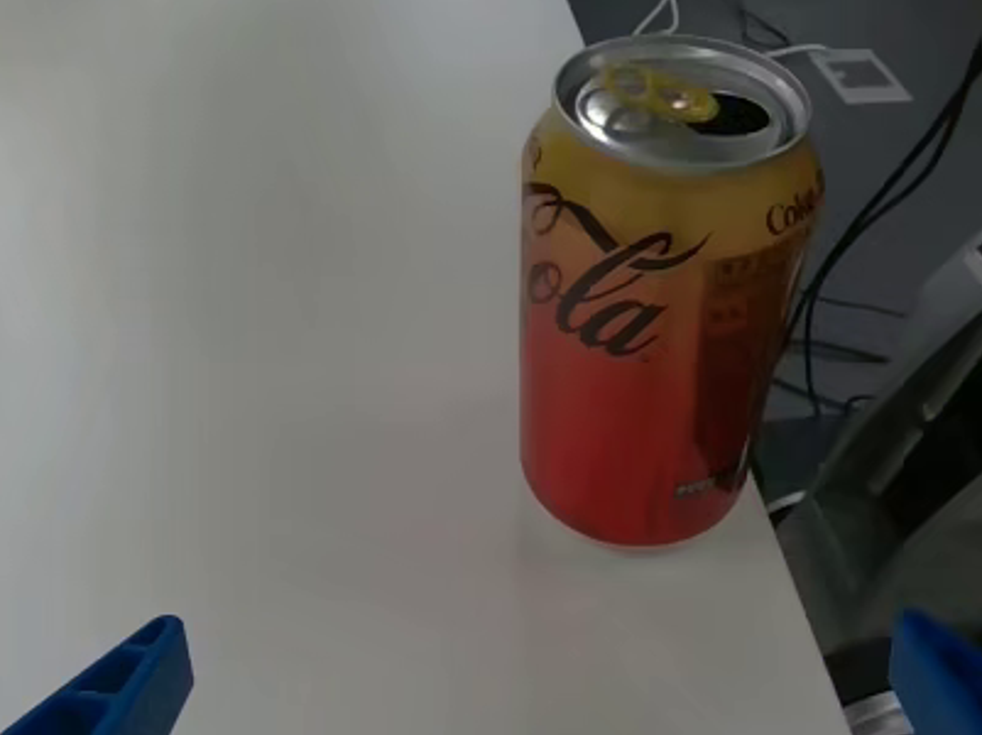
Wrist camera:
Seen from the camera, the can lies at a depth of 7.8 inches.
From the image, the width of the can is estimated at 2.4 inches.
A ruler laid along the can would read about 5.1 inches.
